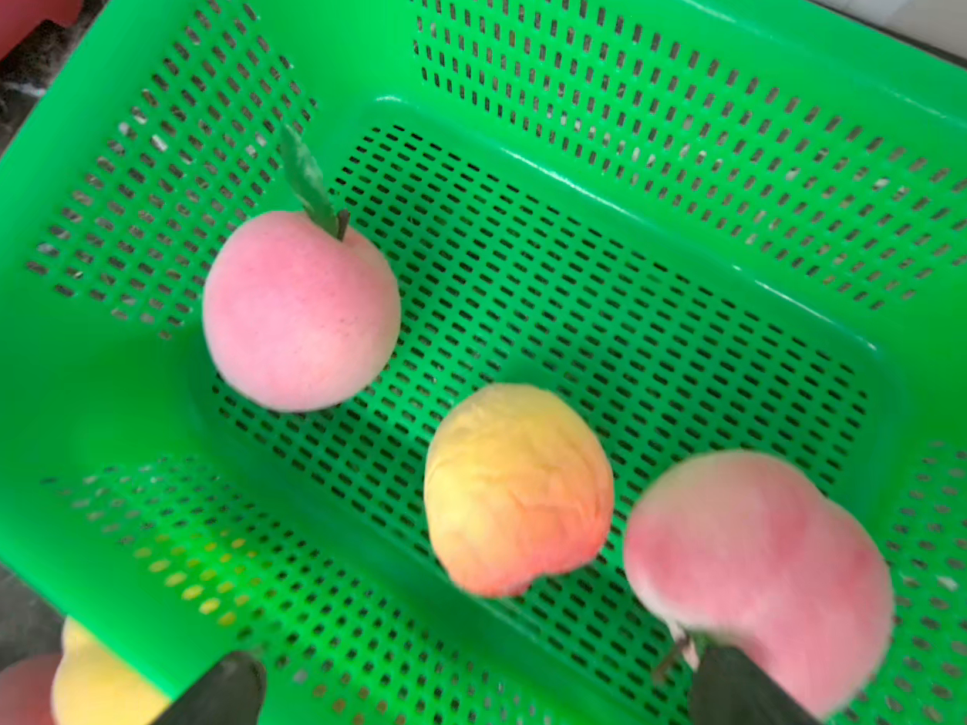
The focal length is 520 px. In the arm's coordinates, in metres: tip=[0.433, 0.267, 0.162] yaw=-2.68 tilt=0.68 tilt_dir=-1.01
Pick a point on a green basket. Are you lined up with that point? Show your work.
Green basket: pixel (6, 369)
Spot straight below the gripper: (501, 592)
Error right in the picture ≈ -0.177 m
Error up in the picture ≈ 0.069 m
Picture right, in the arm's axes = (cos(yaw), sin(yaw)) = (cos(-2.68), sin(-2.68)) = (-0.895, -0.445)
Picture up, in the arm's axes = (-sin(yaw), cos(yaw)) = (0.445, -0.895)
Move = error right · picture right + error up · picture up = -0.177 · (-0.895, -0.445) + 0.069 · (0.445, -0.895) = (0.189, 0.017) m
Target = tip + move = (0.433, 0.267) + (0.189, 0.017) = (0.622, 0.284) m
Distance to move = √(0.189² + 0.017²) = 0.190 m
Lined up (within 0.02 m)? 0.190 ≥ 0.02, so no
